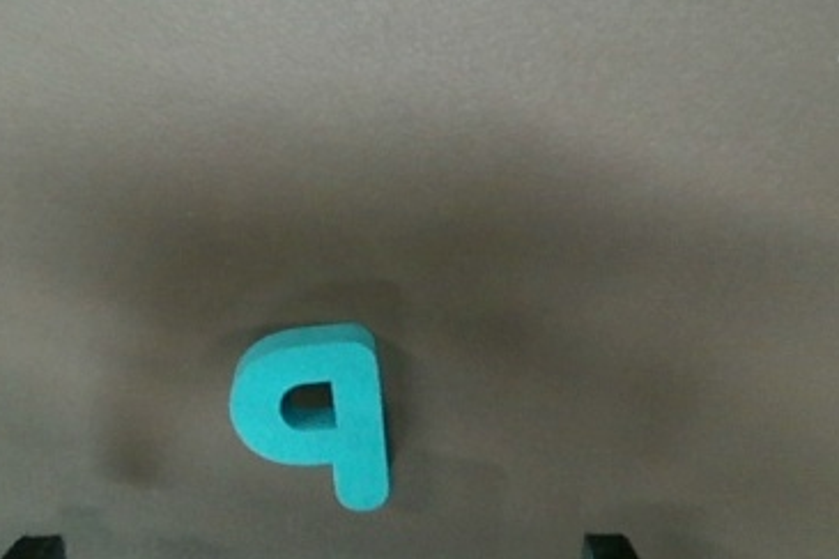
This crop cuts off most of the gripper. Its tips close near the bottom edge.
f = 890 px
<question>you're the gripper. is the teal foam letter less than 12 millimetres from your fingertips?</question>
<answer>No.</answer>
